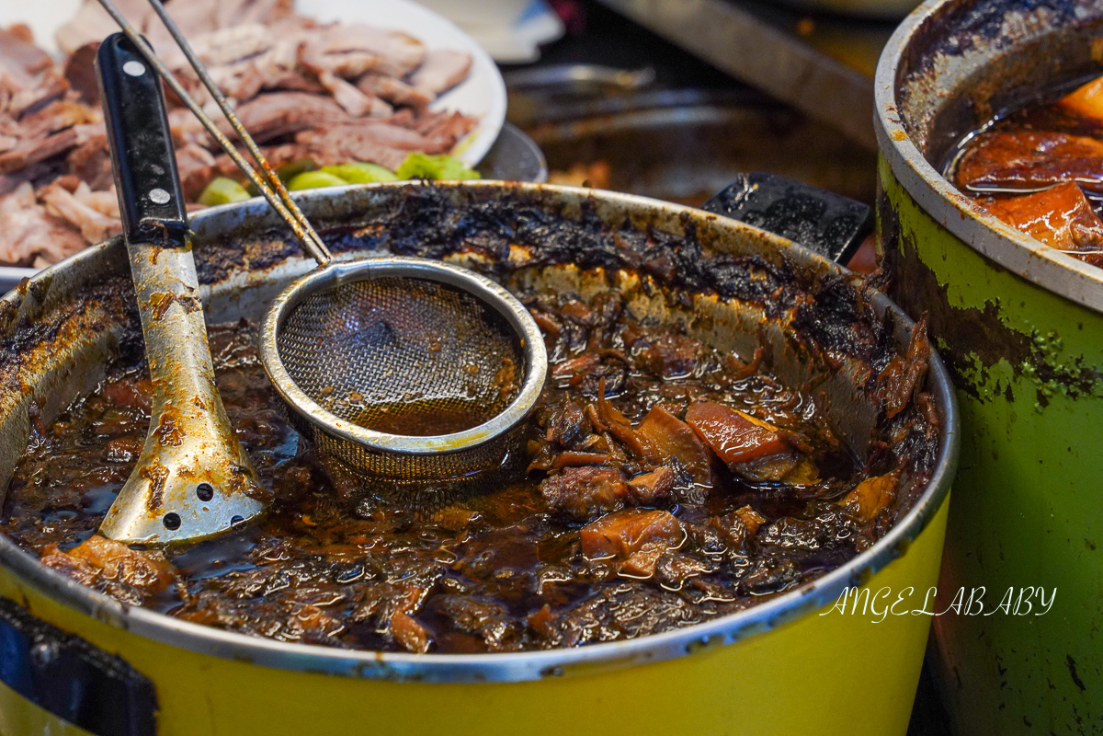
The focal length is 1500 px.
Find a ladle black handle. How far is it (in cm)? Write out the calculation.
Position in the image: (140, 145)
Endpoints: (116, 33), (162, 245)
Size in pixels = √((162 - 116)² + (245 - 33)²) = 217 px
Actual size ≈ 10.6 cm
Depth = focal length · actual size / size in pixels = 1500 · 10.6 / 217 = 73.3 cm
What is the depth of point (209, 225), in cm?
78.2
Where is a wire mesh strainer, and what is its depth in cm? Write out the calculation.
Position in the image: (403, 365)
Endpoints: (263, 332), (536, 396)
Size in pixels = √((536 - 263)² + (396 - 332)²) = 280 px
Actual size ≈ 14.1 cm
Depth = focal length · actual size / size in pixels = 1500 · 14.1 / 280 = 75.5 cm
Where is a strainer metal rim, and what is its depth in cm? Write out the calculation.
Position in the image: (407, 271)
Endpoints: (261, 333), (546, 369)
Size in pixels = √((546 - 261)² + (369 - 333)²) = 287 px
Actual size ≈ 13.9 cm
Depth = focal length · actual size / size in pixels = 1500 · 13.9 / 287 = 72.6 cm
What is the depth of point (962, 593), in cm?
71.9
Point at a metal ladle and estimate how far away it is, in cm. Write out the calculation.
Position in the image: (176, 329)
Endpoints: (118, 33), (193, 536)
Size in pixels = √((193 - 118)² + (536 - 33)²) = 509 px
Actual size ≈ 23.7 cm
Depth = focal length · actual size / size in pixels = 1500 · 23.7 / 509 = 69.8 cm
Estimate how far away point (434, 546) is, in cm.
65.7
